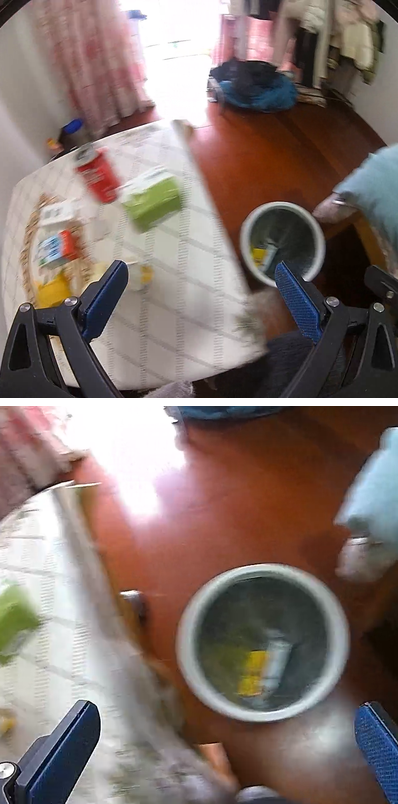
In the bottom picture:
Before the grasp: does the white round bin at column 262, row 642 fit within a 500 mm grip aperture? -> Yes.
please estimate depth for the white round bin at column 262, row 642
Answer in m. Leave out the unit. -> 0.696
